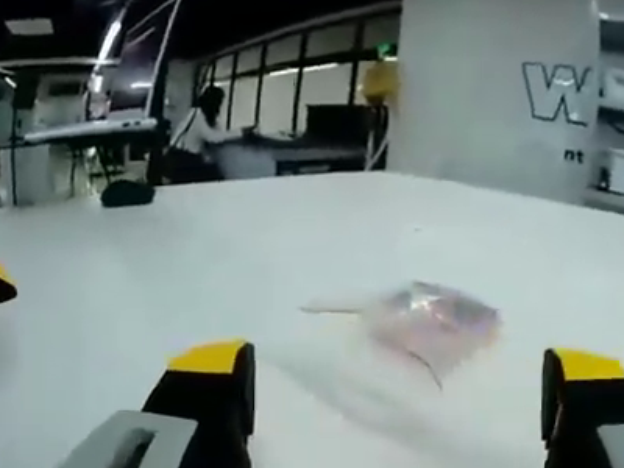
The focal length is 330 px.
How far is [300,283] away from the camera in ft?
0.920

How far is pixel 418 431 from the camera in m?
0.127

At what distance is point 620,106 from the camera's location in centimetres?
117.5

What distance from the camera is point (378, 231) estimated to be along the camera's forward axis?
1.407ft

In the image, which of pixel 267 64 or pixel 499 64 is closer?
pixel 499 64

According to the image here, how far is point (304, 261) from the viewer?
325 mm

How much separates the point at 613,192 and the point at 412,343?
2164 mm

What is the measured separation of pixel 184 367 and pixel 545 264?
1.216 feet

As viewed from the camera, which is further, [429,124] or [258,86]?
[258,86]

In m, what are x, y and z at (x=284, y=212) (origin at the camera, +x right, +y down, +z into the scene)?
(-0.042, -0.031, 0.505)

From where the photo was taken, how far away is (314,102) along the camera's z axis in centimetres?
416.4

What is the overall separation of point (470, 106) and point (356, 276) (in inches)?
101.84

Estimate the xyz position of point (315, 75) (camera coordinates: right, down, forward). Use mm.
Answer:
(-21, -2104, 4080)

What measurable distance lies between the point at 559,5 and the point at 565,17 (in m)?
0.128

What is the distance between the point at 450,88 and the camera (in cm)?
238.0

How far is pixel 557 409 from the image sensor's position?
2.46 inches

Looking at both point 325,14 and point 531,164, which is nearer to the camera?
point 531,164
